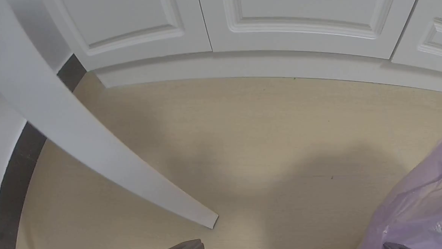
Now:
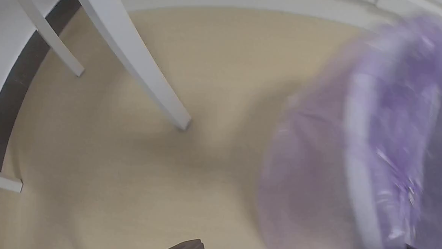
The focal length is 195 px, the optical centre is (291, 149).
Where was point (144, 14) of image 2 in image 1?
[150, 89]
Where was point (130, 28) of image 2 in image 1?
[142, 170]
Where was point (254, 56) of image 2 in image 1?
[275, 136]
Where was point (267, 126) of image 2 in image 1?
[300, 218]
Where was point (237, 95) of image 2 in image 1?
[263, 185]
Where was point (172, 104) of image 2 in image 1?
[198, 215]
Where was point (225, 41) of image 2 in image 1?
[241, 120]
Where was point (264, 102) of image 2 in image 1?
[293, 191]
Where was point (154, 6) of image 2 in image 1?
[160, 79]
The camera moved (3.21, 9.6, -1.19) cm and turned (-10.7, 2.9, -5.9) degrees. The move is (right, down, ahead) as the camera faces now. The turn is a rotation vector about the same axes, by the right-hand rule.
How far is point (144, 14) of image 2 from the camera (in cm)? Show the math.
Same point in image 1: (150, 89)
Lens distortion: too large to triangulate
Estimated depth ~ 39.5 cm
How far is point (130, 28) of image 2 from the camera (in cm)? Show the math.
Same point in image 1: (142, 170)
Lens distortion: too large to triangulate
Estimated depth ~ 13.3 cm
